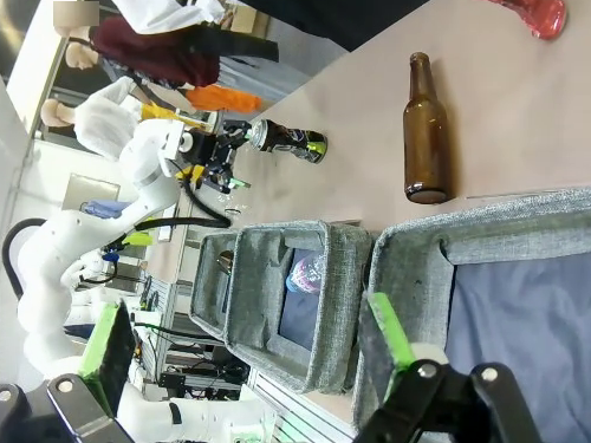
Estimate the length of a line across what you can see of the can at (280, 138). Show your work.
Real span: about 13.5 cm
Edges: (252, 132), (326, 150)
Span in pixels = sqrt((326 - 252)^2 + (150 - 132)^2) = 76 px
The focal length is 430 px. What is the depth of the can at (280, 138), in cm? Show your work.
Distance = focal length * real span / span in pixels = 430 * 13.5 / 76 = 76.4 cm
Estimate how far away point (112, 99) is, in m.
2.610
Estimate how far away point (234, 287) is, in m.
0.746
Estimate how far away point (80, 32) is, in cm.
208.5
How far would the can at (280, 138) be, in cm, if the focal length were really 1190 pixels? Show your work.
Distance = focal length * real span / span in pixels = 1190 * 13.5 / 76 = 211.4 cm
